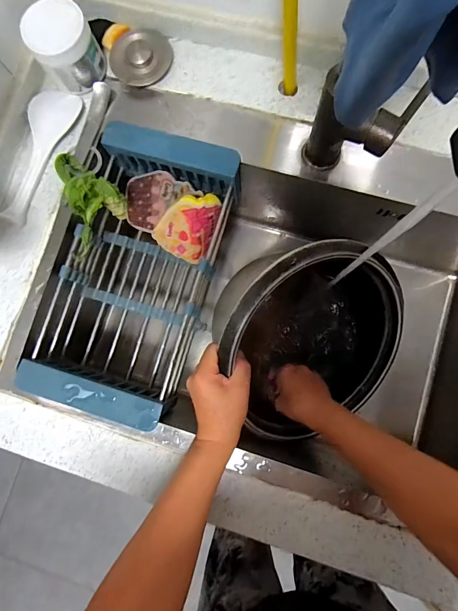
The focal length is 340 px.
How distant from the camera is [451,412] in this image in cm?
50.5

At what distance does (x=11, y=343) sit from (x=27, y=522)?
1127mm

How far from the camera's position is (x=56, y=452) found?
41.7 cm

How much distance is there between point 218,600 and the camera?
0.57 metres

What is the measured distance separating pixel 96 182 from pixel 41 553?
1345mm

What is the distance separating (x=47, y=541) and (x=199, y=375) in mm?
1243

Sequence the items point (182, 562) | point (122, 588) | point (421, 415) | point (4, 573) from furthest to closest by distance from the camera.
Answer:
point (4, 573) → point (421, 415) → point (182, 562) → point (122, 588)

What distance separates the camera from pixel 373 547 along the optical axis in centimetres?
38.2

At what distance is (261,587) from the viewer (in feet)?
2.05

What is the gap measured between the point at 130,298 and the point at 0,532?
4.125 ft

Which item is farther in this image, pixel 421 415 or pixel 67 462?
pixel 421 415

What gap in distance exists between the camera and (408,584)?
37.4cm

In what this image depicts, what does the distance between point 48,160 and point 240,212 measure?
0.30 metres

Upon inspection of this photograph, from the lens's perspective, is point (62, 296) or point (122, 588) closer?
point (122, 588)

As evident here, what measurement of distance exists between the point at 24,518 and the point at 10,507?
0.222 ft

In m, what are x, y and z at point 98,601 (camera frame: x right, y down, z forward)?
(-0.106, 0.240, 0.276)

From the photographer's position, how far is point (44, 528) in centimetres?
118.7

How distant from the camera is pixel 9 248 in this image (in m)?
0.46

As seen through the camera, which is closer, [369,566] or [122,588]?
[122,588]

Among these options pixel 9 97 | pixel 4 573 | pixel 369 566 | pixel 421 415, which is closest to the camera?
pixel 369 566

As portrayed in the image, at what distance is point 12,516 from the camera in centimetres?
121.3

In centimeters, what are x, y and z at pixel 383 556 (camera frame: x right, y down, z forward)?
(17.2, 28.0, 37.9)

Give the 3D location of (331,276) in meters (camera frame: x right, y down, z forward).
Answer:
(0.160, -0.046, 0.529)
